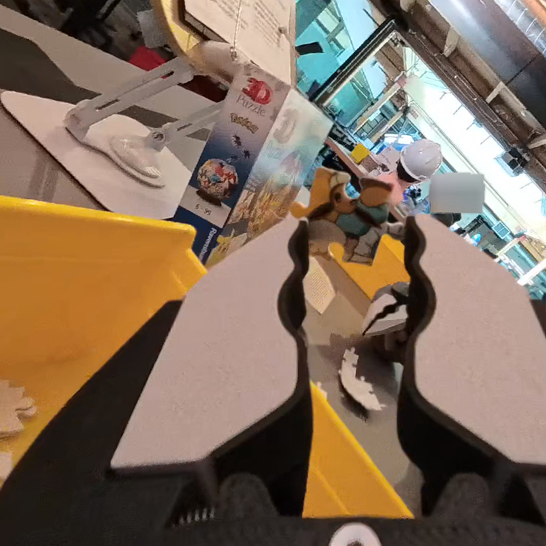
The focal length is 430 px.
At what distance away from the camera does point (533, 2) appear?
10.848ft

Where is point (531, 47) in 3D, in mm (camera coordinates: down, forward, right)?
(-2272, 3759, 2575)

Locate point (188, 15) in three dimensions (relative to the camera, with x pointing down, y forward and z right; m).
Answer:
(-0.194, 0.331, -0.060)

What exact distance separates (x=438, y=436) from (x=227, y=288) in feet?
0.180

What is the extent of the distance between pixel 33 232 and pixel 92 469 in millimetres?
144

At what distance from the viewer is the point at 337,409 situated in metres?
0.452

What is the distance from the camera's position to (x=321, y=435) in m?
0.228

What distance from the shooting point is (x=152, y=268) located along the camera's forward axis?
262mm

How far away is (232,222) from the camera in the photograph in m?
0.424

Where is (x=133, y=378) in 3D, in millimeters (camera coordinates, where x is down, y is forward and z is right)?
(18, 82, -23)

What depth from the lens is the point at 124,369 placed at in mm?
84

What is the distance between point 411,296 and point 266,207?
0.397 meters

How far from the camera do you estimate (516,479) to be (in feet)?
0.185

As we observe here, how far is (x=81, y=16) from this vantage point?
266.0 centimetres

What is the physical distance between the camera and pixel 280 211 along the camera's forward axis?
0.547 m

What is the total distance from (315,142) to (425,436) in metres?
0.485

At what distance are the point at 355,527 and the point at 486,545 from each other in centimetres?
1.5
